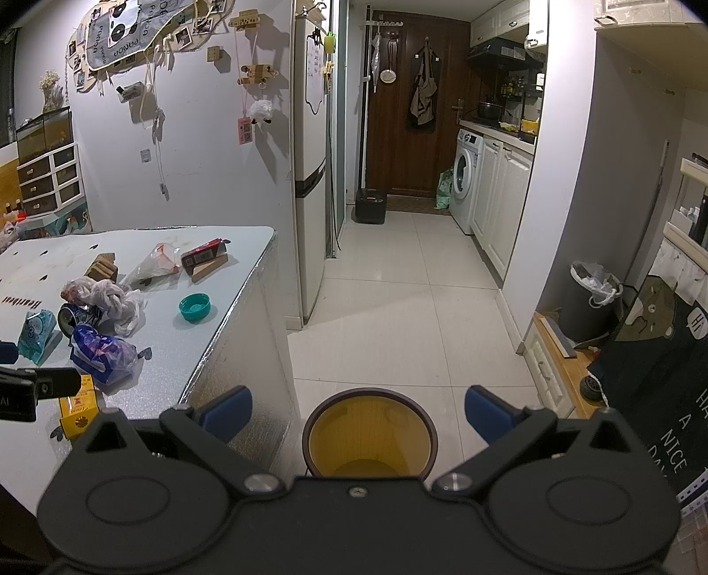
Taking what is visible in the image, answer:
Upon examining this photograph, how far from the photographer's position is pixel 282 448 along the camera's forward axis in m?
0.737

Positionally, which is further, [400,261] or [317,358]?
[400,261]

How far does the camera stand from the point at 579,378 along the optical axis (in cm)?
101.8

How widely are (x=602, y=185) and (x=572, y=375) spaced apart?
744 mm

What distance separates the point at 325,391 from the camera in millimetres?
1290

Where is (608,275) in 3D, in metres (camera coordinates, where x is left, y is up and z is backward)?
(-1.027, 0.130, -1.089)

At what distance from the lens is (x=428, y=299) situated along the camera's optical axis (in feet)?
6.031

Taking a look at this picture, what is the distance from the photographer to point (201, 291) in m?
0.507

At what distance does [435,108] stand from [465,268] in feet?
5.641

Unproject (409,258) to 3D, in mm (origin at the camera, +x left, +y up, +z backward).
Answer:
(-322, 329, -2215)

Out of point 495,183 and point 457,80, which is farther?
point 457,80

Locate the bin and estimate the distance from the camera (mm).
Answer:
[368,435], 732 mm

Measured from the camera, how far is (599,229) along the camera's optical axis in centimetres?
106.4

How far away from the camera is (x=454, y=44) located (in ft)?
7.503

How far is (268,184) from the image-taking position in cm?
117.4

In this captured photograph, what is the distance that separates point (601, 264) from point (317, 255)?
1392 mm

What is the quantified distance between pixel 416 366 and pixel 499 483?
1.399 meters

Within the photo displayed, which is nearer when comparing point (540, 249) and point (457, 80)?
point (540, 249)
